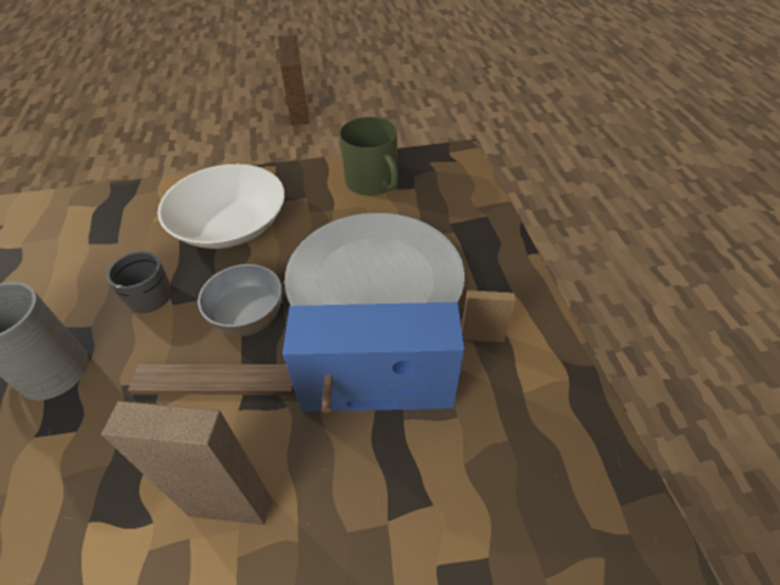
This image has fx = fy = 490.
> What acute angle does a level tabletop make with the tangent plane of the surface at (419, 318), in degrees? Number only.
0
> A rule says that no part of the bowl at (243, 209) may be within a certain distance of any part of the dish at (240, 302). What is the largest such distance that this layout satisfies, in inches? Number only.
1.6
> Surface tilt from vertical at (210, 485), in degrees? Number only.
0
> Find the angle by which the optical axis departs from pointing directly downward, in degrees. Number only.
41
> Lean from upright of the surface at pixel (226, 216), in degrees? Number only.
90
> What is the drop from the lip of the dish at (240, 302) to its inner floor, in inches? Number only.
1.1
